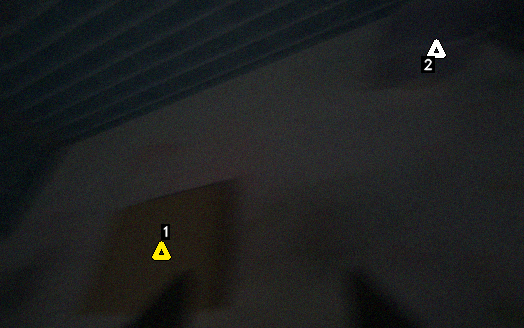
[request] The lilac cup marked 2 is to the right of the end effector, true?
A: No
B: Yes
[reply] B
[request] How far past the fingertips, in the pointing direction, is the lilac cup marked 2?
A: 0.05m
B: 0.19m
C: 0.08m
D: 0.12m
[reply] B
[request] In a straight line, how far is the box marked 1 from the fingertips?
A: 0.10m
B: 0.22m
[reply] B
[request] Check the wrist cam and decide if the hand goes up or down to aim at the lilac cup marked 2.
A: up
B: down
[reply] A
